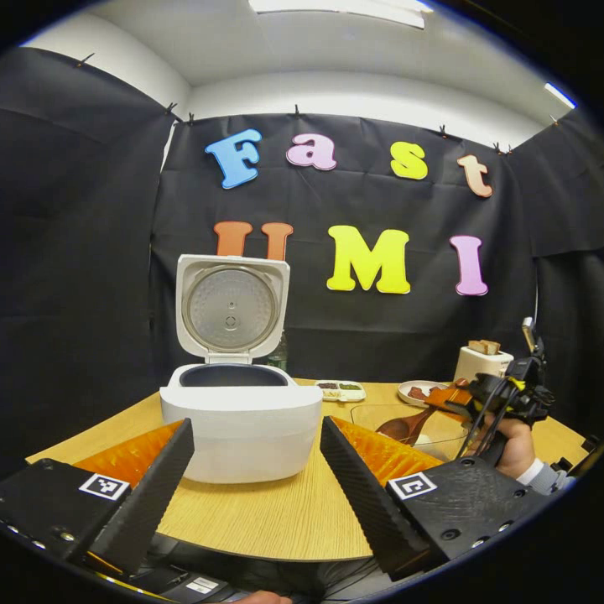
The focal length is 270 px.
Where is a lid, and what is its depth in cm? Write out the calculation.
Pixel: (231, 288)
Opposite edges: (175, 307), (285, 311)
Apparent size = √((285 - 175)² + (311 - 307)²) = 110 px
Actual size ≈ 22.3 cm
Distance = focal length · actual size / apparent size = 270 · 22.3 / 110 = 54.7 cm
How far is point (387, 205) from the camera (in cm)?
103.6
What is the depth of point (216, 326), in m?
0.530
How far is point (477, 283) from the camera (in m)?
0.938
